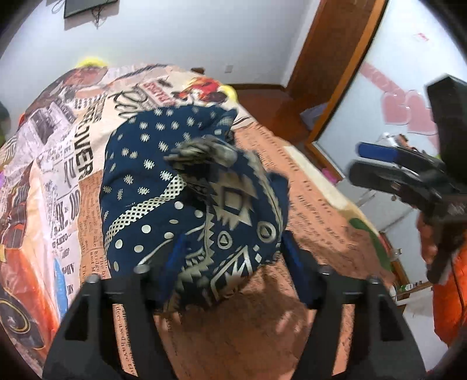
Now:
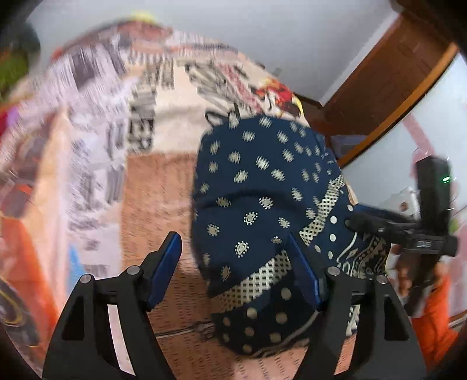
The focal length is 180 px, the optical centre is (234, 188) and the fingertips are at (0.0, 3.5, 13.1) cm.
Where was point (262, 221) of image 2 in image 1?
[126, 194]
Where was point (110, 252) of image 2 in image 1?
[74, 253]
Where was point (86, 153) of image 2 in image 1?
[54, 188]
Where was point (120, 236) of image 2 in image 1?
[78, 239]
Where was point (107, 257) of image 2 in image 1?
[73, 257]
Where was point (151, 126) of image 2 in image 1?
[90, 154]
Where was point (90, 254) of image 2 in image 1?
[64, 260]
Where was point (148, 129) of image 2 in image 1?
[89, 157]
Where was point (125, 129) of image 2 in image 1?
[74, 162]
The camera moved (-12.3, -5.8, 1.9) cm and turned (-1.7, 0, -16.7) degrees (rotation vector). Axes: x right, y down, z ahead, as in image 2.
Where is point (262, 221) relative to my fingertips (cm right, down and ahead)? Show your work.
Match in image 1: (126, 194)
Lens distortion: too large to triangulate
Depth ≈ 13.7 cm
Right of the camera = (x - centre x) * depth / focal length = (262 - 234) * 13.7 / 180 = 2.1 cm
Down from the camera = (y - centre y) * depth / focal length = (221 - 188) * 13.7 / 180 = 2.5 cm
Offset = (right, down, depth) - fingertips = (2.1, 2.5, 13.7) - (0.0, 3.5, 13.1) = (2.1, -1.0, 0.6) cm
Between the fingers? maybe
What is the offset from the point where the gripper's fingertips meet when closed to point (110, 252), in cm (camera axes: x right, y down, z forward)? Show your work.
Match in image 1: (74, 253)
Lens distortion: too large to triangulate
Depth ≈ 16.7 cm
Right of the camera ≈ -14.8 cm
Down from the camera ≈ 7.7 cm
Offset = (right, down, depth) - fingertips = (-14.8, 7.7, 16.7) - (0.0, 3.5, 13.1) = (-14.8, 4.2, 3.6) cm
Between the fingers? no
